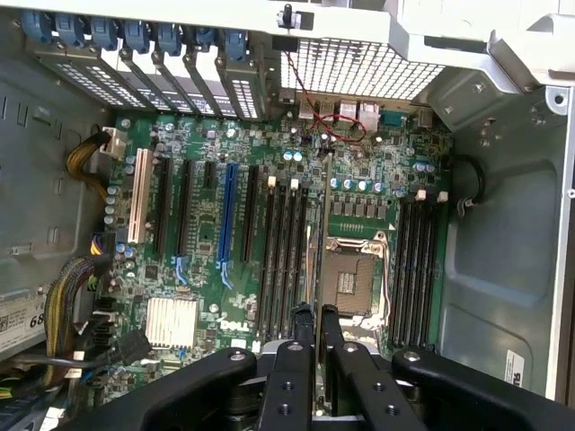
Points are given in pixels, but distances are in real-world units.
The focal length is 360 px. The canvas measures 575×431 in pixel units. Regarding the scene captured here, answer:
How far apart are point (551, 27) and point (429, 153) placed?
150 mm

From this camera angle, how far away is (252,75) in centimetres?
23.0

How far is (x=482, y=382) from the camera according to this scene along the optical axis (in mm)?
87

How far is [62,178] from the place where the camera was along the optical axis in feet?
0.901

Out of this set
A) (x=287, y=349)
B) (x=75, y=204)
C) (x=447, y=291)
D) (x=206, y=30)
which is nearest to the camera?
(x=287, y=349)

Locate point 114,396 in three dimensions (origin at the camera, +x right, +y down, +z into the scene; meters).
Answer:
(-0.162, 0.166, 0.329)

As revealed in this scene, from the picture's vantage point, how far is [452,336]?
1.005 ft

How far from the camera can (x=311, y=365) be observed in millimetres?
103

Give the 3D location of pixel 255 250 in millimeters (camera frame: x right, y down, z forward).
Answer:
(-29, 28, 330)

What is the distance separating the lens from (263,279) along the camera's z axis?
32.7 cm

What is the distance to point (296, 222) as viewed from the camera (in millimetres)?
328

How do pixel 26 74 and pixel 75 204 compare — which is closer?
pixel 26 74

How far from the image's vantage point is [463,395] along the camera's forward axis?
8.7 centimetres

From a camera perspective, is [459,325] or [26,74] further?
[459,325]

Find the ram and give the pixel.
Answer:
(322, 233)

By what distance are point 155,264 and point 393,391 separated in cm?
28.8

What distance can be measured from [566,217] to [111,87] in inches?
12.40

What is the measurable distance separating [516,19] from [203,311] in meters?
0.427

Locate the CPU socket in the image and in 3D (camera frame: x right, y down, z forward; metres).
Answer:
(355, 269), at (0.064, 0.047, 0.329)
